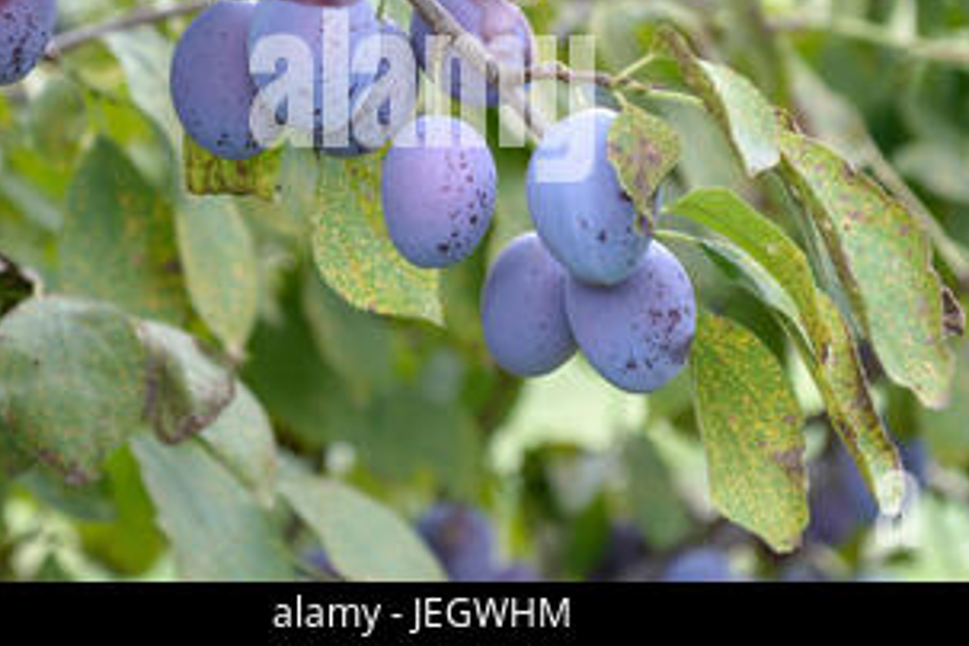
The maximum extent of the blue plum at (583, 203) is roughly 3.9 cm.
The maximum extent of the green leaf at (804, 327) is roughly 8.5 cm.
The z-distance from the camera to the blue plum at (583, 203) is 59.6 cm.
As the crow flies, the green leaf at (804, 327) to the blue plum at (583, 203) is 6.3 cm.
